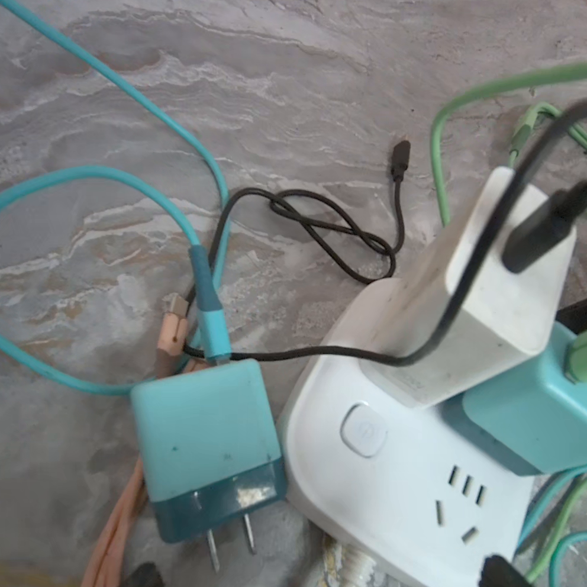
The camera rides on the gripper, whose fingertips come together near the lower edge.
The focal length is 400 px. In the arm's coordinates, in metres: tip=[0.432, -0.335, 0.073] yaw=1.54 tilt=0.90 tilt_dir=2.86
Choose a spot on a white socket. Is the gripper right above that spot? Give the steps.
White socket: at (410, 499)
Spot straight below the gripper: (269, 563)
Error right in the image ≈ 0.042 m
Error up in the image ≈ 0.019 m
Image right, in the arm's axes = (cos(yaw), sin(yaw)) = (cos(1.54), sin(1.54)) = (0.031, 1.000)
Image up, in the arm's axes = (-sin(yaw), cos(yaw)) = (-1.000, 0.031)
Move = error right * image right + error up * image up = 0.042 * (0.031, 1.000) + 0.019 * (-1.000, 0.031) = (-0.018, 0.043) m
Goal = tip + move = (0.432, -0.335) + (-0.018, 0.043) = (0.414, -0.292) m
Length of the move = sqrt((-0.018)^2 + 0.043^2) = 0.047 m
Lined up (within 0.02 m)? 0.047 >= 0.02, so no
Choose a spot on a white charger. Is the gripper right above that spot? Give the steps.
White charger: at (472, 308)
Spot straight below the gripper: (269, 563)
Error right in the image ≈ 0.030 m
Error up in the image ≈ 0.058 m
Image right, in the arm's axes = (cos(yaw), sin(yaw)) = (cos(1.54), sin(1.54)) = (0.031, 1.000)
Image up, in the arm's axes = (-sin(yaw), cos(yaw)) = (-1.000, 0.031)
Move = error right * image right + error up * image up = 0.030 * (0.031, 1.000) + 0.058 * (-1.000, 0.031) = (-0.057, 0.032) m
Goal = tip + move = (0.432, -0.335) + (-0.057, 0.032) = (0.375, -0.303) m
Length of the move = sqrt((-0.057)^2 + 0.032^2) = 0.065 m
Lined up (within 0.02 m)? 0.065 >= 0.02, so no
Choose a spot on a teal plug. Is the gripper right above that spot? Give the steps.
Teal plug: at (546, 412)
Spot straight below the gripper: (269, 563)
Error right in the image ≈ 0.068 m
Error up in the image ≈ 0.040 m
Image right, in the arm's axes = (cos(yaw), sin(yaw)) = (cos(1.54), sin(1.54)) = (0.031, 1.000)
Image up, in the arm's axes = (-sin(yaw), cos(yaw)) = (-1.000, 0.031)
Move = error right * image right + error up * image up = 0.068 * (0.031, 1.000) + 0.040 * (-1.000, 0.031) = (-0.038, 0.069) m
Goal = tip + move = (0.432, -0.335) + (-0.038, 0.069) = (0.394, -0.266) m
Length of the move = sqrt((-0.038)^2 + 0.069^2) = 0.079 m
Lined up (within 0.02 m)? 0.079 >= 0.02, so no
